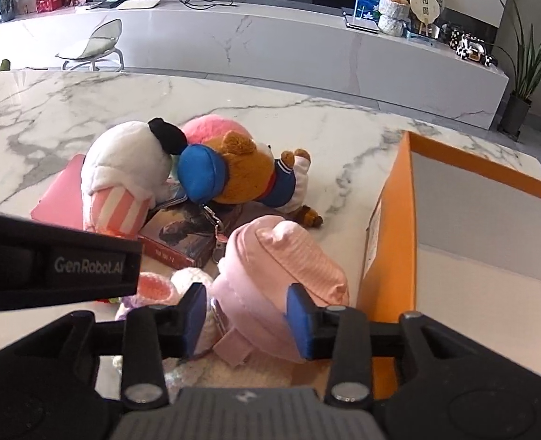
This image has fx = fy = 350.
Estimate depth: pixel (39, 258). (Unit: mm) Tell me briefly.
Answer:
Depth: 74 mm.
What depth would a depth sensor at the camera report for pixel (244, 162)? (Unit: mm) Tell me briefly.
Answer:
261 mm from the camera.
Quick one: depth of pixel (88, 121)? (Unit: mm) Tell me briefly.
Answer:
Looks like 426 mm.
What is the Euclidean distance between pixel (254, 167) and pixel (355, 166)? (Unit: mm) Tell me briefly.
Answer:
183 mm
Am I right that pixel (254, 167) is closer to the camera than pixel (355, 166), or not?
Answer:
yes
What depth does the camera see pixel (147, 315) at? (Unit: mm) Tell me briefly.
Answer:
Looks like 89 mm.
